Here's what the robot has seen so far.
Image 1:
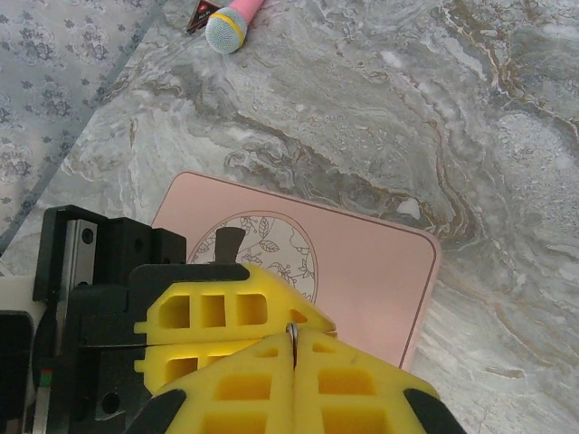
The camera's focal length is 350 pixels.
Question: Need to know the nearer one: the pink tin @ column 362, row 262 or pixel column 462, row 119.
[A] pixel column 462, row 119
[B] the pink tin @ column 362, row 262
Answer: [B] the pink tin @ column 362, row 262

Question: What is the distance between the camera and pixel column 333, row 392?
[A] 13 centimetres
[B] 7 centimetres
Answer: [B] 7 centimetres

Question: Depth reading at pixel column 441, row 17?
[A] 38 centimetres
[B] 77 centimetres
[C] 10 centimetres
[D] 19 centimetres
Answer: [A] 38 centimetres

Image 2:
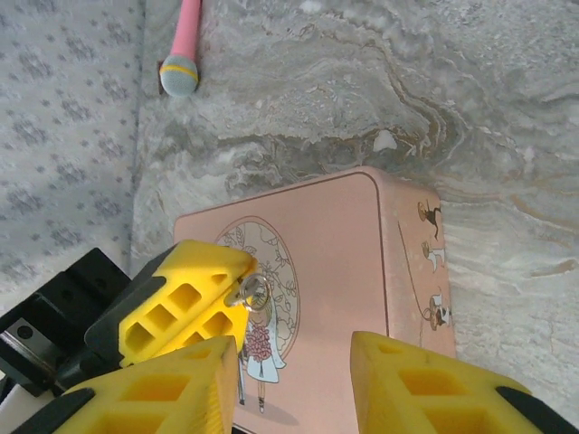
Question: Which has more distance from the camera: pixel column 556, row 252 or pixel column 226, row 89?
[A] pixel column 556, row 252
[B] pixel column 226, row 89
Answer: [B] pixel column 226, row 89

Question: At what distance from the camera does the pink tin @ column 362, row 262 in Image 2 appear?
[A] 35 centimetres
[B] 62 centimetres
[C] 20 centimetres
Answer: [C] 20 centimetres

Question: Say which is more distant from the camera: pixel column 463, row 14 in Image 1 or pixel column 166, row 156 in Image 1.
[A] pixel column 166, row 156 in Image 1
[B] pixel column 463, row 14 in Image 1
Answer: [A] pixel column 166, row 156 in Image 1

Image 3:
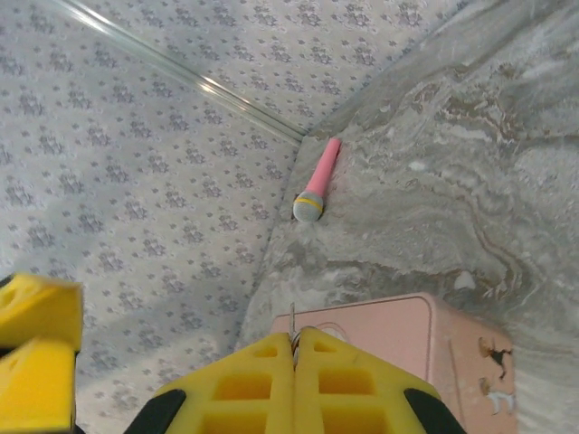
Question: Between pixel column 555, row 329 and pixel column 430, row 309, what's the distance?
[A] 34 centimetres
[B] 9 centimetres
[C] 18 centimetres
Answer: [B] 9 centimetres

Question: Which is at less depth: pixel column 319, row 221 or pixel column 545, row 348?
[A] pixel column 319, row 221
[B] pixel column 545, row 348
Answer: [B] pixel column 545, row 348

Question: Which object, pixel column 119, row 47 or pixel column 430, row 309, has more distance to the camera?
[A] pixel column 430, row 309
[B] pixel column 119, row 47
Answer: [B] pixel column 119, row 47

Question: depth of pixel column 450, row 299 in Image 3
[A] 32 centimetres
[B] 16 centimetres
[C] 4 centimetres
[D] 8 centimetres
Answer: [A] 32 centimetres

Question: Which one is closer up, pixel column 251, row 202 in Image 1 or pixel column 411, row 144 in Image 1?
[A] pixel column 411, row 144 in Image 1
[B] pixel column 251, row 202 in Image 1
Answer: [B] pixel column 251, row 202 in Image 1

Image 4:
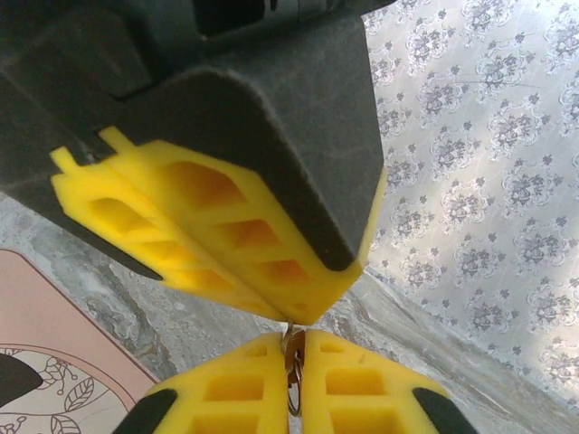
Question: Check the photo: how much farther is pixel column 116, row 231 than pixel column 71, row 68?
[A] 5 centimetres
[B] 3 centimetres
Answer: [B] 3 centimetres

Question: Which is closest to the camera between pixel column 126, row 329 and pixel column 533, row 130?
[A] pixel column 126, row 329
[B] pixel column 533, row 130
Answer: [A] pixel column 126, row 329

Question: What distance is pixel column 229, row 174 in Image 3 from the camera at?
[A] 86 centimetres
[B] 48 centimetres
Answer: [A] 86 centimetres

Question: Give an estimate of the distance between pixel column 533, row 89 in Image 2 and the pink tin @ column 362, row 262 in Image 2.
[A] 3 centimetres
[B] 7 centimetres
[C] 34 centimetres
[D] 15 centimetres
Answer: [D] 15 centimetres

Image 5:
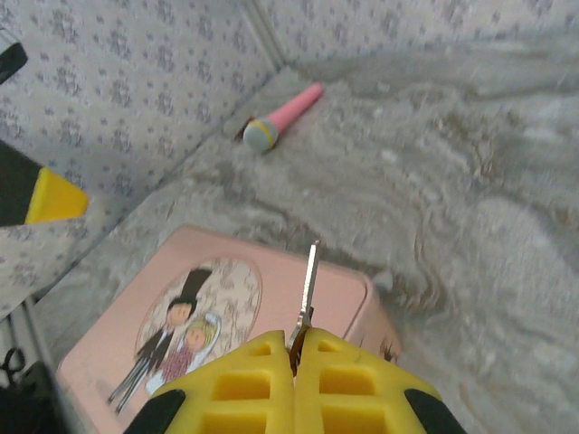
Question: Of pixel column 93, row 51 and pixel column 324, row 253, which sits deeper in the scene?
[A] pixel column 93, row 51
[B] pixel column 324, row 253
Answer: [A] pixel column 93, row 51

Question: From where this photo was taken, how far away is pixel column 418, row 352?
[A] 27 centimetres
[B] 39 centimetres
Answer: [A] 27 centimetres

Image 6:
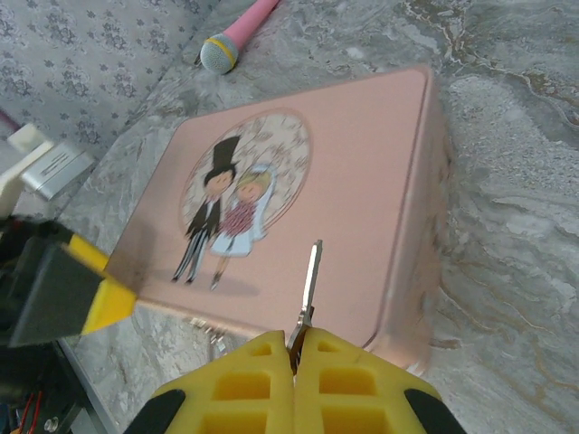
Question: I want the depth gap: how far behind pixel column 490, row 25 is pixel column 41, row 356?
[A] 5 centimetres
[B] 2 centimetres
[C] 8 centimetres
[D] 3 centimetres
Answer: [C] 8 centimetres

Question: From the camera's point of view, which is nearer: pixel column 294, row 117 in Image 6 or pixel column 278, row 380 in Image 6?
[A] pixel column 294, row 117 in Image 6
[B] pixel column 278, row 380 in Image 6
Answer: [B] pixel column 278, row 380 in Image 6

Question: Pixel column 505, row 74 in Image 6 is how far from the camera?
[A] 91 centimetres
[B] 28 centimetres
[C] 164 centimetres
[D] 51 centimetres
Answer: [B] 28 centimetres

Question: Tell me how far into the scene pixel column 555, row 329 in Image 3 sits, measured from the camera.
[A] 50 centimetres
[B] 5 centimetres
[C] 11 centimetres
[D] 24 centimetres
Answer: [D] 24 centimetres

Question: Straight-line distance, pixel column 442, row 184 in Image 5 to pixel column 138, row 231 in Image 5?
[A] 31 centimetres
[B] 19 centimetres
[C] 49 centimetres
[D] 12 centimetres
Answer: [C] 49 centimetres

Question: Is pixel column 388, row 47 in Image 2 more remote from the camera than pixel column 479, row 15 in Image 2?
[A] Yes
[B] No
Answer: [A] Yes

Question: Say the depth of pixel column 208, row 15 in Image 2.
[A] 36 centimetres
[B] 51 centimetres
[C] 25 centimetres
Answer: [B] 51 centimetres

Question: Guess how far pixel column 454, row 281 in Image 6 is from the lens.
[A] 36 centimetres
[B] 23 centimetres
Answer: [B] 23 centimetres

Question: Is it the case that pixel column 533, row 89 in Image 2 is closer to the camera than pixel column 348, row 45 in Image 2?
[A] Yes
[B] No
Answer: [A] Yes

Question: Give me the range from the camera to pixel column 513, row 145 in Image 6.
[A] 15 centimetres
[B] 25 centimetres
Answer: [B] 25 centimetres

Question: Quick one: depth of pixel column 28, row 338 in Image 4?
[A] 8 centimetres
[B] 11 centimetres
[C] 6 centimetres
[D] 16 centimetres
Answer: [D] 16 centimetres

